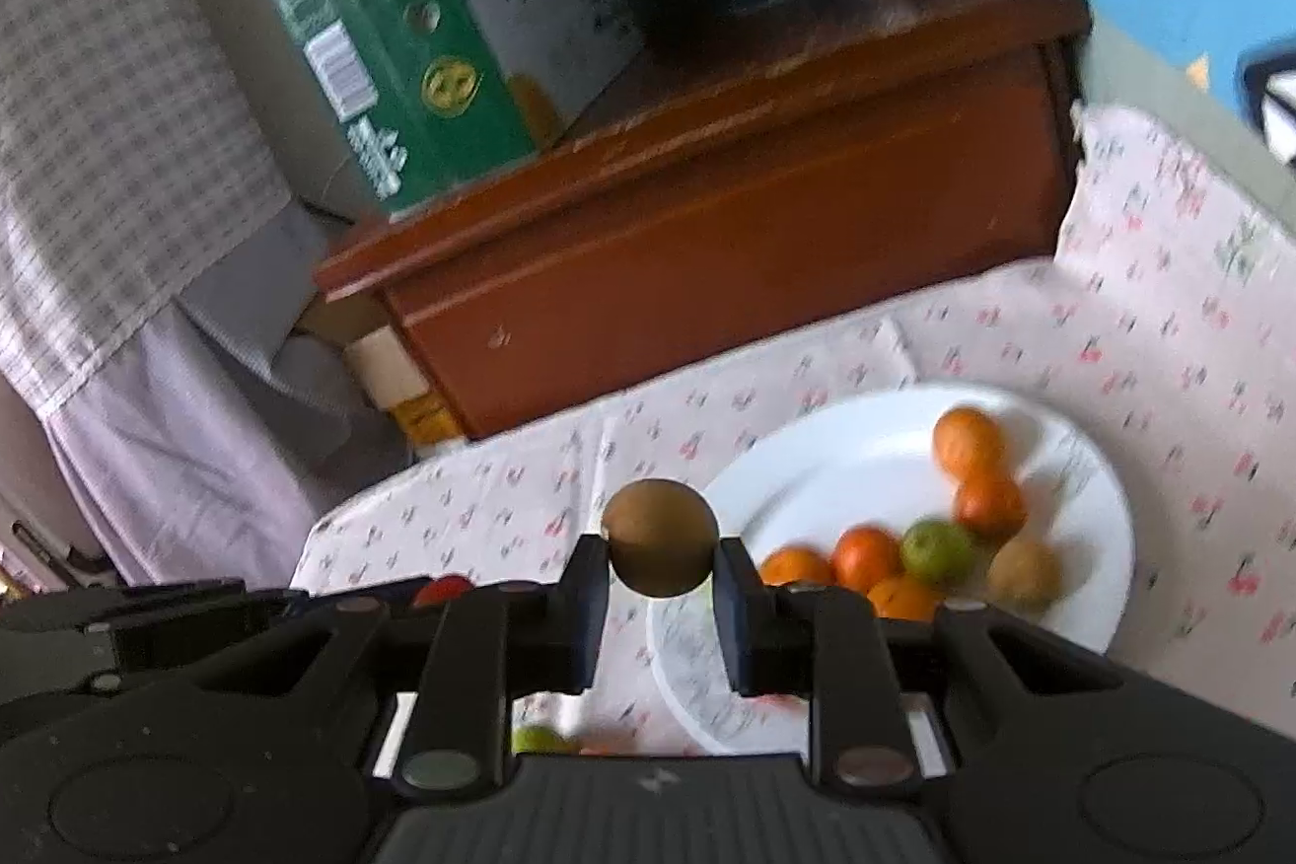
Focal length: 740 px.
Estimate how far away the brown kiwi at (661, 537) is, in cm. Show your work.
Real span: about 2.5 cm
Edges: (644, 479), (679, 595)
Span in the image = sqrt((679 - 644)^2 + (595 - 479)^2) = 121 px
Depth = focal length * real span / span in the image = 740 * 2.5 / 121 = 15.3 cm
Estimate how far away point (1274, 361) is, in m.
0.223
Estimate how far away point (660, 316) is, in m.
0.457
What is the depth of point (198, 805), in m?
0.044
